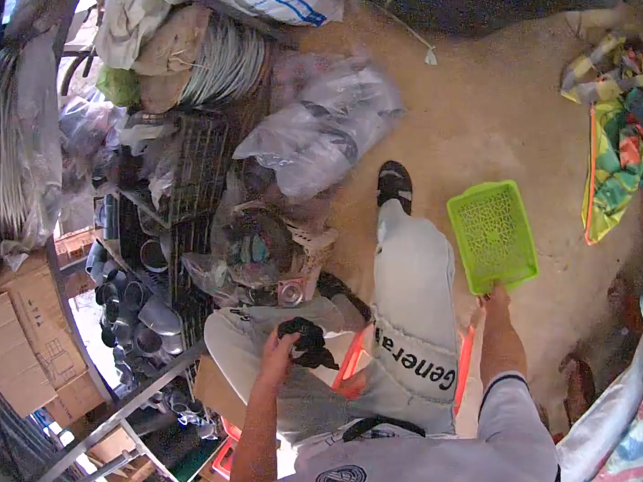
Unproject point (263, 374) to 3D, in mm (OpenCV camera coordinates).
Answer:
(-112, 246, 469)

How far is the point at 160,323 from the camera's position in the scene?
3.219 feet

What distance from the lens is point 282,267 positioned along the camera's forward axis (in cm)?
82.5

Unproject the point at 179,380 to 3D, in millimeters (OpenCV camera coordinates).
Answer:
(-719, 674, 1121)

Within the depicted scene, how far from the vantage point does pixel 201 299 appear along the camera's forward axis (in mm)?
923

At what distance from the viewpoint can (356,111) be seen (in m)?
0.672

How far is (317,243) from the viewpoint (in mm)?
862

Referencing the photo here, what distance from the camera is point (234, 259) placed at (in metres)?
0.855

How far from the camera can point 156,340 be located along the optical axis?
101.7 cm

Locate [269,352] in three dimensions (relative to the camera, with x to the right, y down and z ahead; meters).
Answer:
(-0.105, 0.214, 0.505)

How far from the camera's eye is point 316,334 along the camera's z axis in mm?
563

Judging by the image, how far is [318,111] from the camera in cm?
65.9
